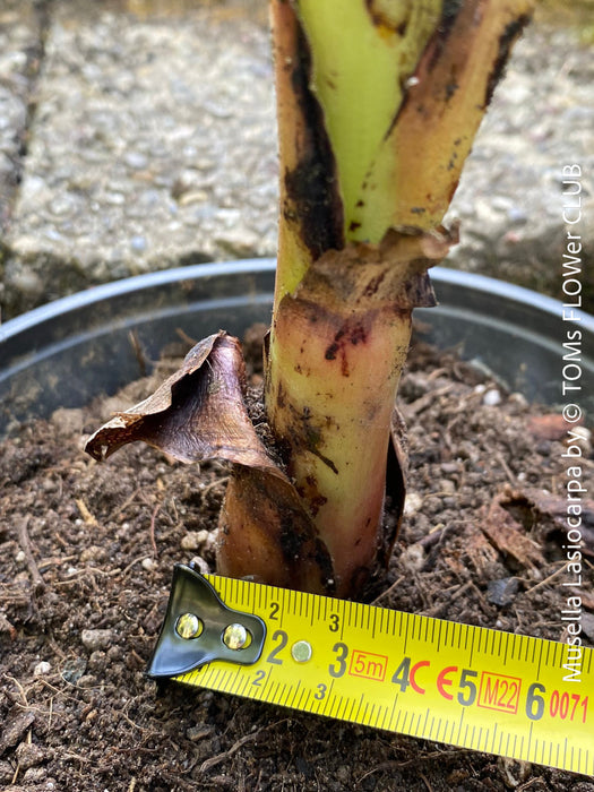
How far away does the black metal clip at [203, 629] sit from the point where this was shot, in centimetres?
~17.7 centimetres

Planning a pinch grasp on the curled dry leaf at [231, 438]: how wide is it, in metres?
~0.025 metres

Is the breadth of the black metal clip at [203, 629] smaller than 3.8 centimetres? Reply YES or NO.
YES

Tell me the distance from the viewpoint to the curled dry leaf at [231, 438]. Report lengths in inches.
~6.3 inches

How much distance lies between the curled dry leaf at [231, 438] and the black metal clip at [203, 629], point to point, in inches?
~1.4 inches

